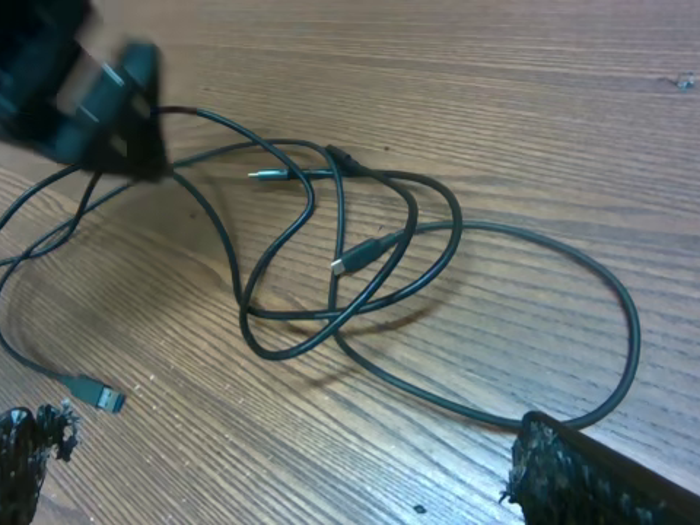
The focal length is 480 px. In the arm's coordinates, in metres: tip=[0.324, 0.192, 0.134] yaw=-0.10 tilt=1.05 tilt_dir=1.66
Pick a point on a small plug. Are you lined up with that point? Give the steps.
Small plug: at (88, 388)
Spot straight below the gripper: (390, 511)
Gap right in the picture ≈ -0.182 m
Gap up in the picture ≈ 0.074 m
Picture right, in the arm's axes = (cos(yaw), sin(yaw)) = (cos(-0.10), sin(-0.10)) = (0.995, -0.100)
Picture up, in the arm's axes = (-sin(yaw), cos(yaw)) = (0.100, 0.995)
Move = gap right · picture right + gap up · picture up = -0.182 · (0.995, -0.100) + 0.074 · (0.100, 0.995) = (-0.174, 0.092) m
Target = tip + move = (0.324, 0.192) + (-0.174, 0.092) = (0.150, 0.284) m
Distance to move = √((-0.174)² + 0.092²) = 0.197 m
Lined up (within 0.02 m)? 0.197 ≥ 0.02, so no
